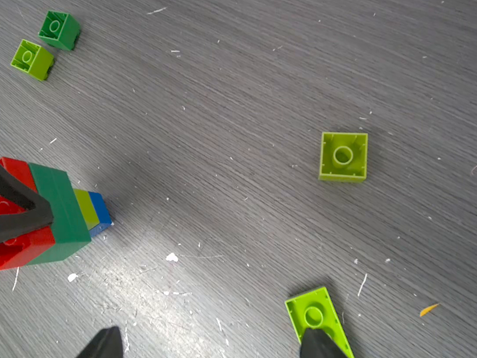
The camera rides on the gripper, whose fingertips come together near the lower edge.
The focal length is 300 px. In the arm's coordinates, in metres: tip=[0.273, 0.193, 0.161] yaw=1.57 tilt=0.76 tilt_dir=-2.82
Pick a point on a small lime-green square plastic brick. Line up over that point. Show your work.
Small lime-green square plastic brick: at (341, 147)
Where the gripper would land: (275, 291)
Gap right in the image ~ 0.056 m
Gap up in the image ~ 0.099 m
Image right, in the arm's axes = (cos(yaw), sin(yaw)) = (cos(1.57), sin(1.57)) = (0.001, 1.000)
Image up, in the arm's axes = (-sin(yaw), cos(yaw)) = (-1.000, 0.001)
Move = gap right * image right + gap up * image up = 0.056 * (0.001, 1.000) + 0.099 * (-1.000, 0.001) = (-0.099, 0.056) m
Goal = tip + move = (0.273, 0.193) + (-0.099, 0.056) = (0.174, 0.249) m
Length of the move = sqrt((-0.099)**2 + 0.056**2) = 0.114 m
Lined up before the move (within 0.02 m)? 0.114 >= 0.02, so no
